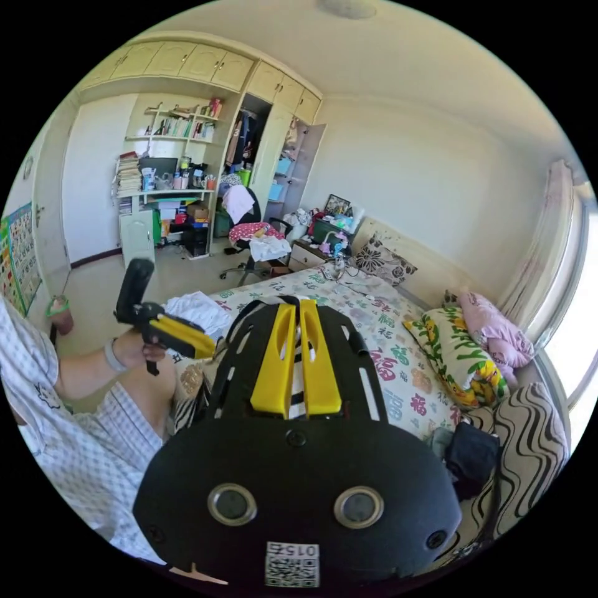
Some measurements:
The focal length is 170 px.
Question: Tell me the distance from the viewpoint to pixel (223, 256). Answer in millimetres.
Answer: 2441 millimetres

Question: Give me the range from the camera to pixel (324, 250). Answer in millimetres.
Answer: 2174 millimetres

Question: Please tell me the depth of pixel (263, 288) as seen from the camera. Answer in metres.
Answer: 1.167 metres

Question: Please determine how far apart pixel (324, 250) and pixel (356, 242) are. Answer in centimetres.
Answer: 49.0 centimetres

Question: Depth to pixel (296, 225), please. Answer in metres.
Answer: 2.284 metres

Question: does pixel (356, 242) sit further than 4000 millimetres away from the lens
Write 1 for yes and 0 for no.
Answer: 0

